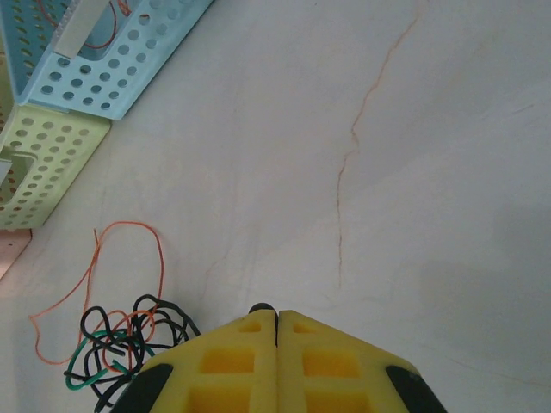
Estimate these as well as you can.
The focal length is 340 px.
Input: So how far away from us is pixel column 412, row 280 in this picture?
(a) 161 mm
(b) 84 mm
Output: a
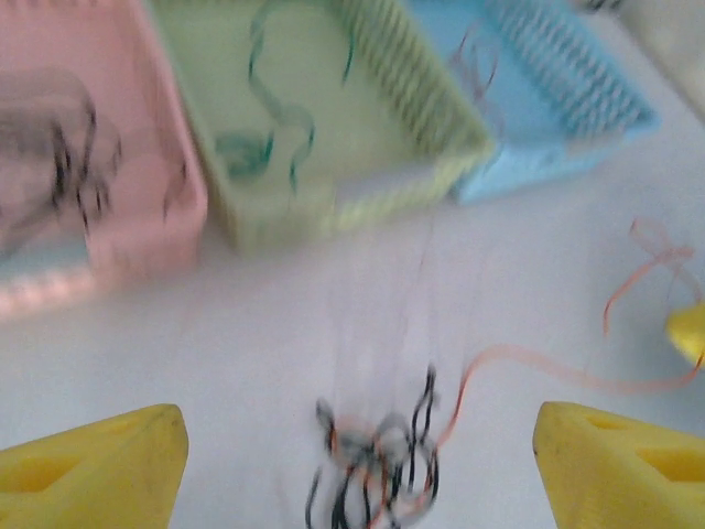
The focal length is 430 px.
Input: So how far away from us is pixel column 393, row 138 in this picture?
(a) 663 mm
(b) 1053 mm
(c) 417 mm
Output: c
